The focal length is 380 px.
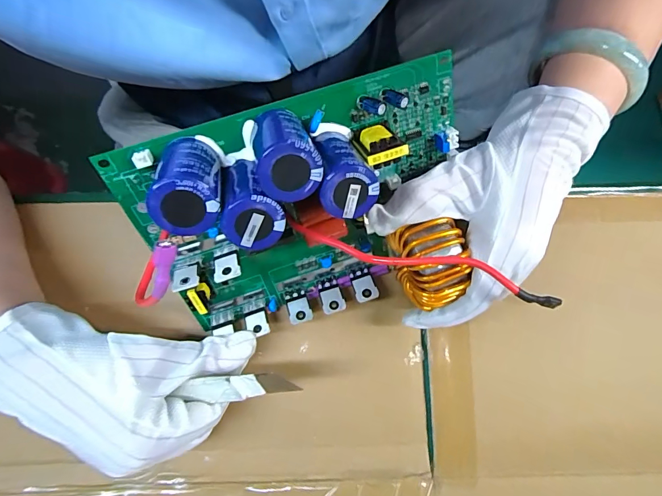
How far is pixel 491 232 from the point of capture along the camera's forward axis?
0.212m

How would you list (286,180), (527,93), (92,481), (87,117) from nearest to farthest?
(286,180), (527,93), (92,481), (87,117)

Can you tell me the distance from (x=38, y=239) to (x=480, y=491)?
1.207ft

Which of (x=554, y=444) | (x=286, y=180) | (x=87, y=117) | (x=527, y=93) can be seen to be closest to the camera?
(x=286, y=180)

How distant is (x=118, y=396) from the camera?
7.91 inches

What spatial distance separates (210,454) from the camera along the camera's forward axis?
26.5 centimetres

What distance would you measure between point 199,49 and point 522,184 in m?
0.242

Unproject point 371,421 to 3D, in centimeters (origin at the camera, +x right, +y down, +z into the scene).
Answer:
(2.9, 12.5, 27.3)

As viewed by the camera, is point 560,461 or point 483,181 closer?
point 483,181

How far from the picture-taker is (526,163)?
214mm

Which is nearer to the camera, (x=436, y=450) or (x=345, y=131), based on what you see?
(x=345, y=131)

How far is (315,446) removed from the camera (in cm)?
26.8

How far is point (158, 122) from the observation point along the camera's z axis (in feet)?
1.422

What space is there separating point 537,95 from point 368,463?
0.266 m

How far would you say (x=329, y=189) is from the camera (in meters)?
0.182

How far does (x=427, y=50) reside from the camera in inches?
14.84

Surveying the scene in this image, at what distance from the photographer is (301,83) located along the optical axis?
0.386m

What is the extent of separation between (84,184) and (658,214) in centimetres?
127.0

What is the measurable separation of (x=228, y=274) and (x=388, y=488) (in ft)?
0.597

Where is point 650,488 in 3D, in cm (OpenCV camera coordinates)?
(22.8, 17.2, 26.3)

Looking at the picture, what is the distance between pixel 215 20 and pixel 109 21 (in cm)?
7.0

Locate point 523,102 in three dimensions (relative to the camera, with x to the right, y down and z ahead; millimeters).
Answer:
(121, -91, 234)
